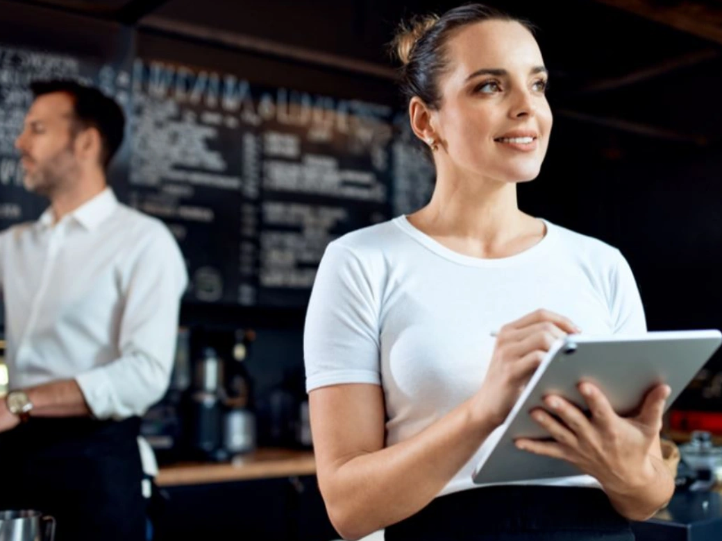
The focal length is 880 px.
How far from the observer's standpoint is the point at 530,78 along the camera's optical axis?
1.16 metres

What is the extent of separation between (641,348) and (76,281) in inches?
65.7

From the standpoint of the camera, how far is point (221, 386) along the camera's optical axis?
3.38 metres

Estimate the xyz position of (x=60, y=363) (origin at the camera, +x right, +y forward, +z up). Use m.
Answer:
(-0.75, 2.18, -0.23)

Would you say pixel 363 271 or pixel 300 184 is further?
pixel 300 184

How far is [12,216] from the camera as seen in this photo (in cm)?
293

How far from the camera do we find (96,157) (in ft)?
8.24

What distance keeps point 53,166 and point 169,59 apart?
1169 millimetres

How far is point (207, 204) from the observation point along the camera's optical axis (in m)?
3.62

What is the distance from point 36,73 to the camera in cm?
298

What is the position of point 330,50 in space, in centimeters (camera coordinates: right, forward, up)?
(-13, 388, 97)

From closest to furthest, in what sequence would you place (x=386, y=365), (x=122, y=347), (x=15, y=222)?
(x=386, y=365), (x=122, y=347), (x=15, y=222)

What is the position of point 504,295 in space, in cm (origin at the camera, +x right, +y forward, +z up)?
(18, 112, -3)

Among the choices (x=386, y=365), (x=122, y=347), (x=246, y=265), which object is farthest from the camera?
(x=246, y=265)

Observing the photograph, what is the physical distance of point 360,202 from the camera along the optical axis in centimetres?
405

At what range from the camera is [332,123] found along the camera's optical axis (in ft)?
13.1

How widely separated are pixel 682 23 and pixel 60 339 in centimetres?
164

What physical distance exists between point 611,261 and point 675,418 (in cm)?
331

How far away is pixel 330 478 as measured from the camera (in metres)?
1.05

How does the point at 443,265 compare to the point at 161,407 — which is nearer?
the point at 443,265

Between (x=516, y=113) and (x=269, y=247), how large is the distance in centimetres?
271

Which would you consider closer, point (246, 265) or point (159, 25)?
point (159, 25)

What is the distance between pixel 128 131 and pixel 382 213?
1.39m
